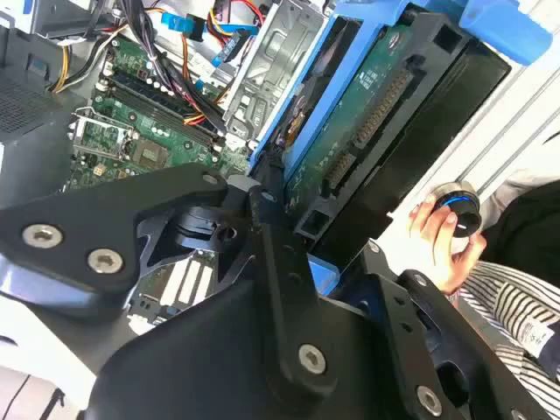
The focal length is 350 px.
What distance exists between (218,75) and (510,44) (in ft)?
1.216

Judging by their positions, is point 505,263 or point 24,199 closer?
point 24,199

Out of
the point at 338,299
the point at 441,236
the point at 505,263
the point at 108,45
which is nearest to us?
the point at 338,299

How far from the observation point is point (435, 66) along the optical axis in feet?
0.294

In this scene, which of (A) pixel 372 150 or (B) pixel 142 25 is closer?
(A) pixel 372 150

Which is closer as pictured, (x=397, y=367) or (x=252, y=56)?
(x=397, y=367)

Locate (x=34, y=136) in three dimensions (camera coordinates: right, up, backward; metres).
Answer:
(-0.249, 0.073, -0.351)

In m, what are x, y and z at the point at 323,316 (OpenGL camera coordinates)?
(0.010, -0.023, -0.073)

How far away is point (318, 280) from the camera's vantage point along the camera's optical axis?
0.393ft

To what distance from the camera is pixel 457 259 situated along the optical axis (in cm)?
49.6

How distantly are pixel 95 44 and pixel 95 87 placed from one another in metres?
0.052

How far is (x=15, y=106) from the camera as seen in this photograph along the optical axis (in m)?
0.356

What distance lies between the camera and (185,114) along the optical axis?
16.32 inches

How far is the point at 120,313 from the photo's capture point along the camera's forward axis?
2.59 inches

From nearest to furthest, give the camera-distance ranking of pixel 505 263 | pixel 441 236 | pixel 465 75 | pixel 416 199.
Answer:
pixel 465 75, pixel 441 236, pixel 416 199, pixel 505 263

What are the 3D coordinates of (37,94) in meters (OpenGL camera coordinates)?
(-0.276, 0.131, -0.392)

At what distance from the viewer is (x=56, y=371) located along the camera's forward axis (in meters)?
0.061

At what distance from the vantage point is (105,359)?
0.193ft

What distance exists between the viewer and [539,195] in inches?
27.81

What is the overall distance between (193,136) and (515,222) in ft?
2.269

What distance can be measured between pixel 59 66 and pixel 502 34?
47.7 centimetres

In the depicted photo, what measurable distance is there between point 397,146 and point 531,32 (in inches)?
1.56

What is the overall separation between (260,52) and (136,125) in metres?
0.238
